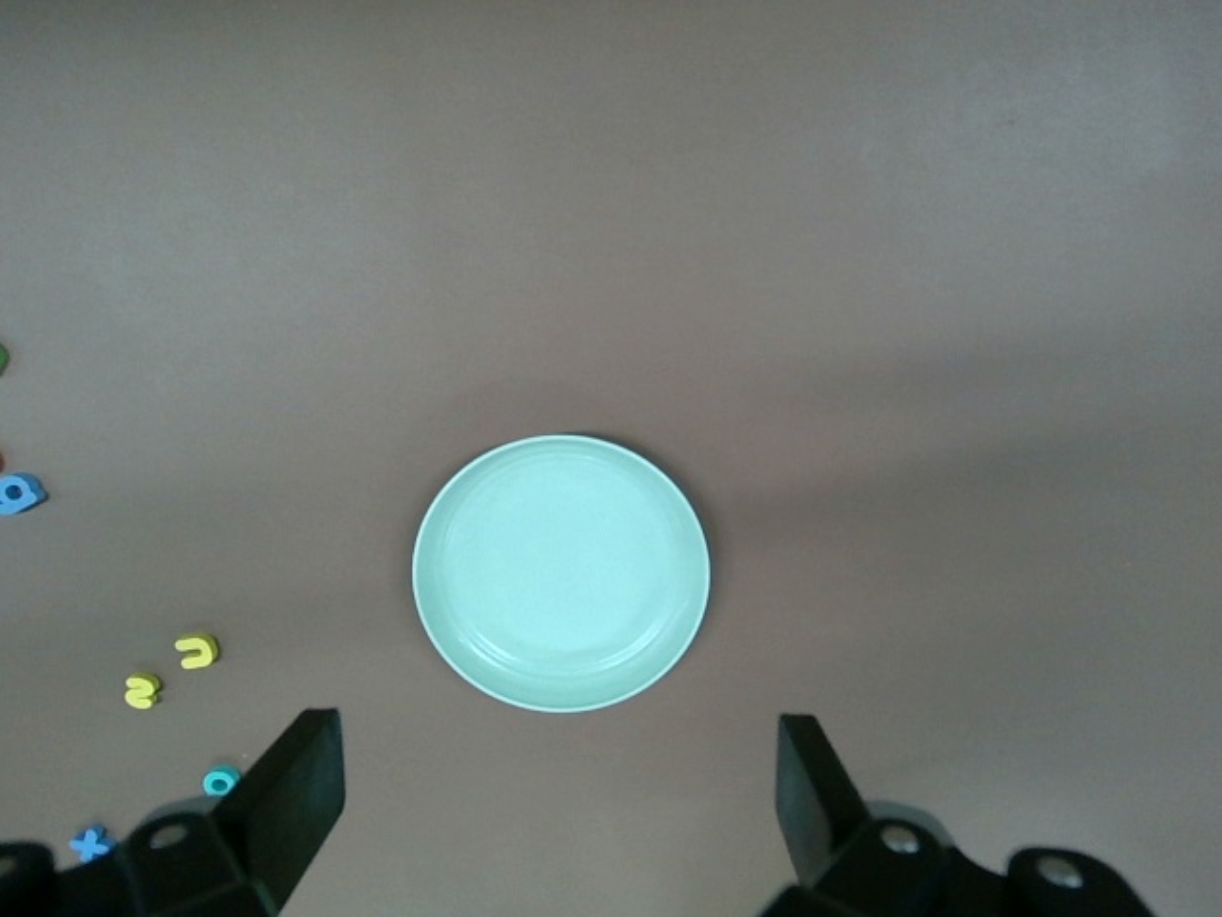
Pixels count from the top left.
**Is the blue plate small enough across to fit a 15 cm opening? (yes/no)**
No

